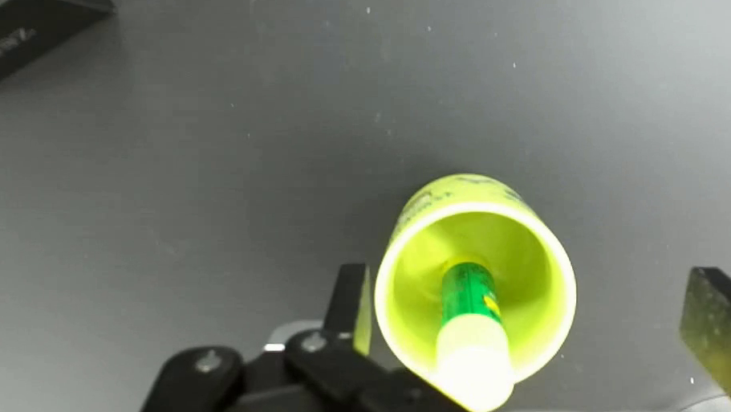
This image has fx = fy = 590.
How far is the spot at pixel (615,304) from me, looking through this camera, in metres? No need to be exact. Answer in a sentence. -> The estimated depth of the spot at pixel (615,304) from the camera is 0.34 meters.
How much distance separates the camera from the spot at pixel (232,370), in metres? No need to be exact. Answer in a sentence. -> The distance between the lens and the spot at pixel (232,370) is 0.11 meters.
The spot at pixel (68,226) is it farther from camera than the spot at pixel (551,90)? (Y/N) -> Y
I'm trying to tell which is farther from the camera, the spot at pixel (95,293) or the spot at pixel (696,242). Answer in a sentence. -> In this photo, of the spot at pixel (95,293) and the spot at pixel (696,242), the more distant one is the spot at pixel (95,293).
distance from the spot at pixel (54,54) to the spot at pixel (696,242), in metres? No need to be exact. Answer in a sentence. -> Measured in 3D, the distance from the spot at pixel (54,54) to the spot at pixel (696,242) is 0.38 meters.
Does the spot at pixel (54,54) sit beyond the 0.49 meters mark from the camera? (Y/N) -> N
